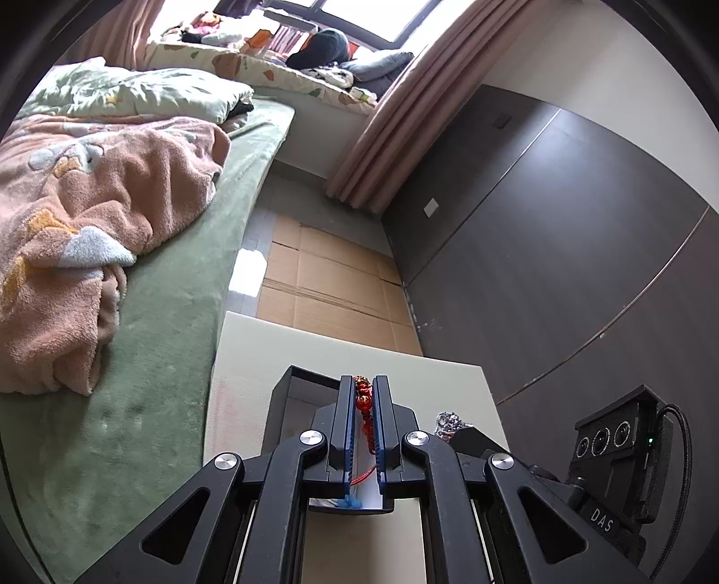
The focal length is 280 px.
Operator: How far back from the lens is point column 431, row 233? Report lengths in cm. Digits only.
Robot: 128.7
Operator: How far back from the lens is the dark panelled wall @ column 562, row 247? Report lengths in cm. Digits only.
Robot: 67.1
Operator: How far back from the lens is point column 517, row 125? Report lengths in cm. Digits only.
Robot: 87.6
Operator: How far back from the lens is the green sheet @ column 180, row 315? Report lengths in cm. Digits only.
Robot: 24.7
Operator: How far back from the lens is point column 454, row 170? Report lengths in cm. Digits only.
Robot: 122.3
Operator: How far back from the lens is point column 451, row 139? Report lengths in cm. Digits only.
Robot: 129.5
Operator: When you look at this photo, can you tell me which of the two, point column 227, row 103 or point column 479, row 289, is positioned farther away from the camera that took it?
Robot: point column 479, row 289
